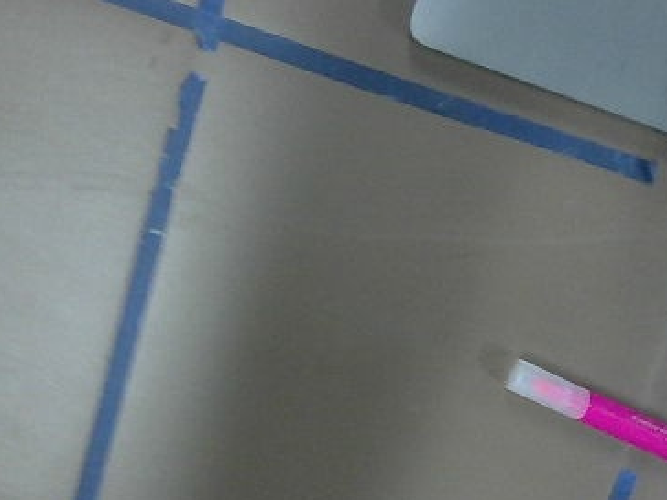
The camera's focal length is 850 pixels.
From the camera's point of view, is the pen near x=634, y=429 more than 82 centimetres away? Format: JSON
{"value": false}

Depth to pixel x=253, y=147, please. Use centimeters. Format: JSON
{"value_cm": 41.5}

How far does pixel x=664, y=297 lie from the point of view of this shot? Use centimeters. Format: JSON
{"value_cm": 42.7}

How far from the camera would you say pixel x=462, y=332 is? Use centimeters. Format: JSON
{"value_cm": 43.1}

